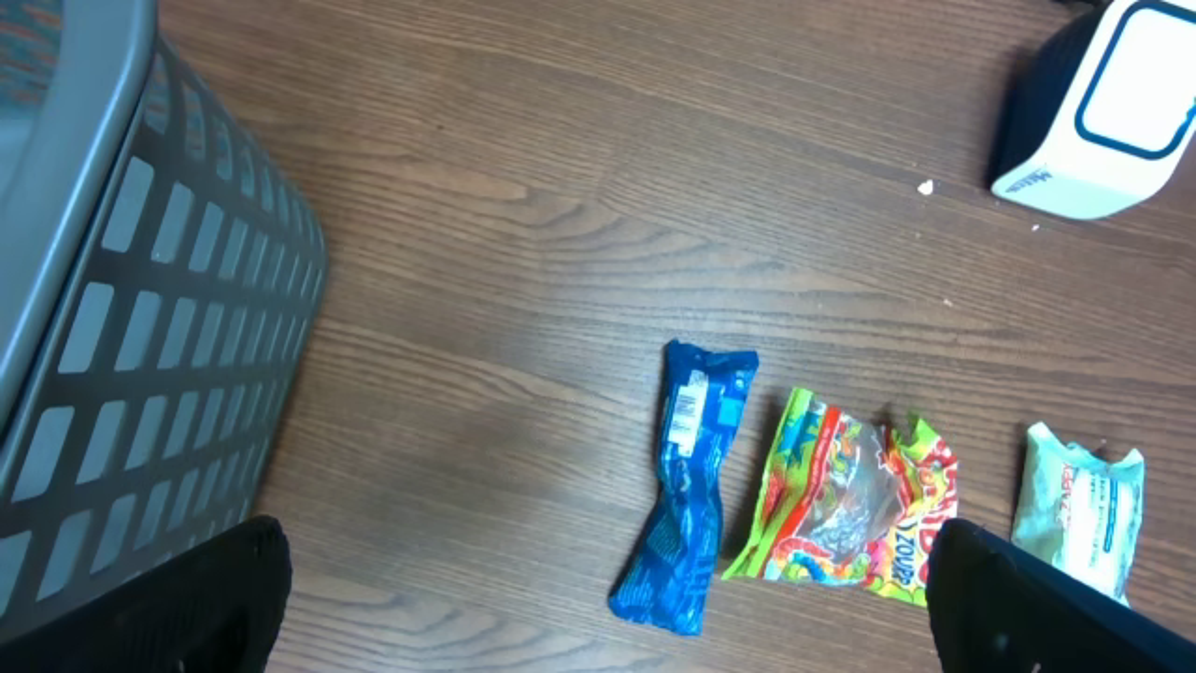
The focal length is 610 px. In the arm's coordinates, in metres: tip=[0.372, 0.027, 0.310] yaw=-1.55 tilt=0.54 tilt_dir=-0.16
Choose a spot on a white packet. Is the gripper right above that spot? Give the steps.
White packet: at (1077, 520)
Going straight down, the gripper lands at: (548, 421)
Gap right in the image ≈ 0.345 m
Gap up in the image ≈ -0.062 m
Image right, in the arm's axes = (cos(yaw), sin(yaw)) = (cos(-1.55), sin(-1.55)) = (0.021, -1.000)
Image up, in the arm's axes = (-sin(yaw), cos(yaw)) = (1.000, 0.021)
Move = gap right × image right + gap up × image up = 0.345 × (0.021, -1.000) + (-0.062) × (1.000, 0.021) = (-0.055, -0.346) m
Target = tip + move = (0.372, 0.027) + (-0.055, -0.346) = (0.317, -0.319) m
Length of the move = √((-0.055)² + (-0.346)²) = 0.350 m
Lined up (within 0.02 m)? 0.350 ≥ 0.02, so no
